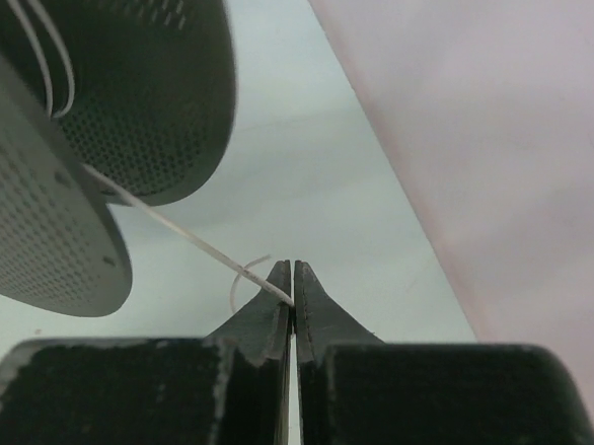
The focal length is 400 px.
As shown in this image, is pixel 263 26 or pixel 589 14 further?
pixel 263 26

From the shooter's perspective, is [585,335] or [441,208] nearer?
[585,335]

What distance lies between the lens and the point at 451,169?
0.50 metres

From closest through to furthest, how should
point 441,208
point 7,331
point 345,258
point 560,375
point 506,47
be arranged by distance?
1. point 560,375
2. point 7,331
3. point 506,47
4. point 345,258
5. point 441,208

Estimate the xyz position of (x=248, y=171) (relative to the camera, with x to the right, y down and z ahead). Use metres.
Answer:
(-0.058, -0.061, 0.477)

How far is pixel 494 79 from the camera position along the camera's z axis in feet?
1.38

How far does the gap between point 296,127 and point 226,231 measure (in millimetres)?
180

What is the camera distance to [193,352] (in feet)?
0.11

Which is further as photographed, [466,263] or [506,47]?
[466,263]

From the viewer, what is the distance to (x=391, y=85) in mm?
539

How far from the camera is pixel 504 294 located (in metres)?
0.48

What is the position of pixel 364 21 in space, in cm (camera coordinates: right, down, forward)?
(9.3, -27.7, 54.6)

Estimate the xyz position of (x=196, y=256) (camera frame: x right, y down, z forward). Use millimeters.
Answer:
(-106, 36, 417)

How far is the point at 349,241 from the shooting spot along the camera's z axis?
498 millimetres

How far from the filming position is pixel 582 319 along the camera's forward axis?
1.360 feet

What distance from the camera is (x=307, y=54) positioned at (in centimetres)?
58.0

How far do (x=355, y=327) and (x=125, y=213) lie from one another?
1.217 feet

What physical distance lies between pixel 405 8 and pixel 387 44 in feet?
0.16

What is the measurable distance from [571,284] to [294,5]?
1.733ft

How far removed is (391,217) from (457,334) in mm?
175

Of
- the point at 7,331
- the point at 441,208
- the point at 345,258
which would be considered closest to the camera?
the point at 7,331

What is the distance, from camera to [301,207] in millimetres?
489

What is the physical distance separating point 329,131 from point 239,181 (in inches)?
6.25
